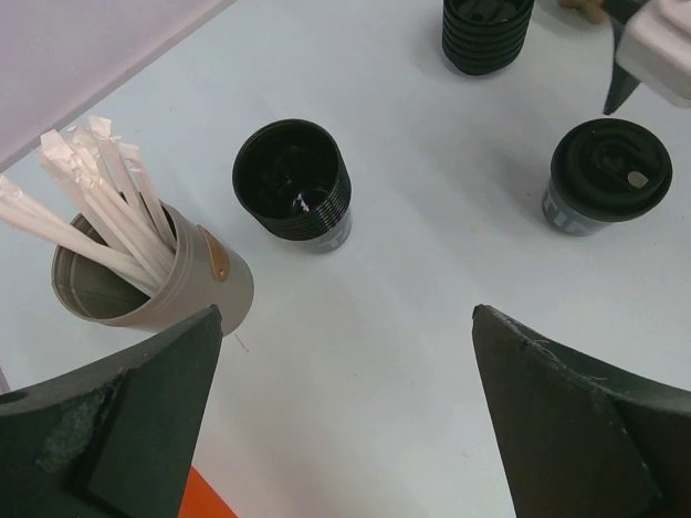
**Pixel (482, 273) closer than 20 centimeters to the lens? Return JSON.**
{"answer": false}

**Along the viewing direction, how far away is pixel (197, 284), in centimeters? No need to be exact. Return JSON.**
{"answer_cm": 36}

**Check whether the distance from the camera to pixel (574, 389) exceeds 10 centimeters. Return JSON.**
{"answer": false}

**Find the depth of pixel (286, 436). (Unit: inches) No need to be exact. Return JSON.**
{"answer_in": 17}

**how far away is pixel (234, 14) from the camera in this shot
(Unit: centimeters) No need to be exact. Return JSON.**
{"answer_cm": 58}

